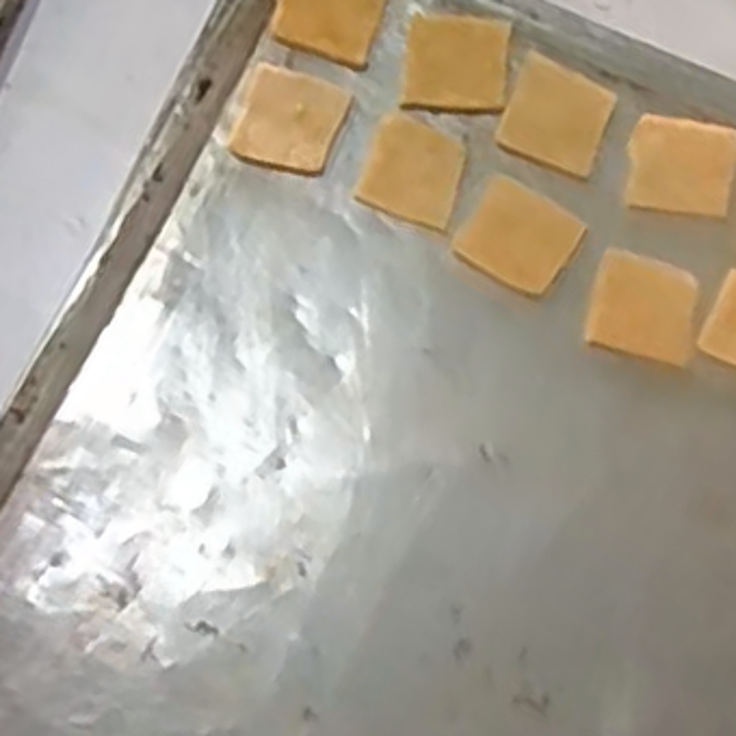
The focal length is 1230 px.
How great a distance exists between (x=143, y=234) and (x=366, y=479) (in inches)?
4.11

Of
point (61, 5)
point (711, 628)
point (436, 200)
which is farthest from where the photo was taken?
point (61, 5)

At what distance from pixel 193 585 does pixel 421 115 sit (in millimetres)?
167

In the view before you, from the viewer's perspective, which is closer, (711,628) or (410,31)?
(711,628)

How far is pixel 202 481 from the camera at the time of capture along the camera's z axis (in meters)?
0.370

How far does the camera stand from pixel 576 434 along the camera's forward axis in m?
0.375

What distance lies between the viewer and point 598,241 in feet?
1.286

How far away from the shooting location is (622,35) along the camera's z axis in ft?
1.344

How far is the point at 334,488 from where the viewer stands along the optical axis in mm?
368

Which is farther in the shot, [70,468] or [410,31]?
[410,31]

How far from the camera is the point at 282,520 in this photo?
1.198 ft

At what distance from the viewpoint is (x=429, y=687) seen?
0.352 metres

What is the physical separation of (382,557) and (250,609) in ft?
0.135

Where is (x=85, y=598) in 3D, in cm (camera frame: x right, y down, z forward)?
(-8.1, 6.6, 35.6)

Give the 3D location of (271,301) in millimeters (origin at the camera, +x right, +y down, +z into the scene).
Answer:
(-30, -21, 386)

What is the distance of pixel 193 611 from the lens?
35.6 centimetres

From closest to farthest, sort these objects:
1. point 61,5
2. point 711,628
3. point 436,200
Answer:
1. point 711,628
2. point 436,200
3. point 61,5

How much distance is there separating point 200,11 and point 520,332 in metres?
0.165

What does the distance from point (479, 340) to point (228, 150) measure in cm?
10.1

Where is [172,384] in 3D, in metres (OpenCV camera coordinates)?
(-0.060, 0.005, 0.376)

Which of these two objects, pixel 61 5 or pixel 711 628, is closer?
pixel 711 628

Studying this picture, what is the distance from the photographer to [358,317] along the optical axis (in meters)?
0.385

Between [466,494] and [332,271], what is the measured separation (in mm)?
83
